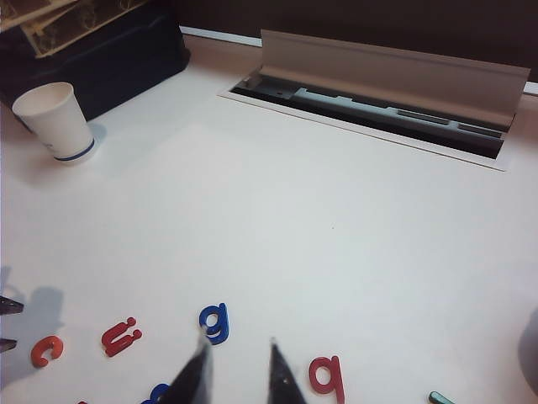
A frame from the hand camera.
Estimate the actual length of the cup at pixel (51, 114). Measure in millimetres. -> 102
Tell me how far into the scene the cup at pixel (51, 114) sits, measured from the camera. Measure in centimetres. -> 44.0
